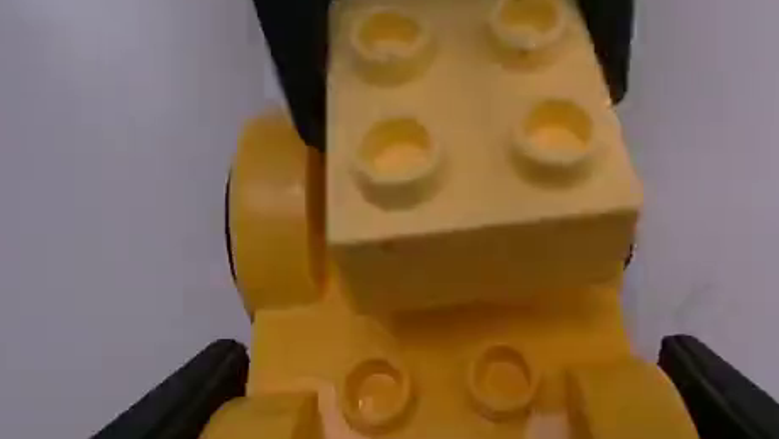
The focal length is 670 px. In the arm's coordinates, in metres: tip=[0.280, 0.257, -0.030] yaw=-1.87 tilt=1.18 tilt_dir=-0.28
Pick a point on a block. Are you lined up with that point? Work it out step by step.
Block: at (480, 143)
Where the gripper would land if it went straight down: (460, 377)
Offset right in the image ≈ 0.004 m
Offset up in the image ≈ 0.010 m
Image right, in the arm's axes = (cos(yaw), sin(yaw)) = (cos(-1.87), sin(-1.87)) = (-0.295, -0.956)
Image up, in the arm's axes = (-sin(yaw), cos(yaw)) = (0.956, -0.295)
Move = offset right × image right + offset up × image up = 0.004 × (-0.295, -0.956) + 0.010 × (0.956, -0.295) = (0.008, -0.007) m
Target = tip + move = (0.280, 0.257) + (0.008, -0.007) = (0.288, 0.250) m
Length of the move = √(0.008² + (-0.007)²) = 0.011 m
Lined up (within 0.02 m)? 0.011 < 0.02, so yes
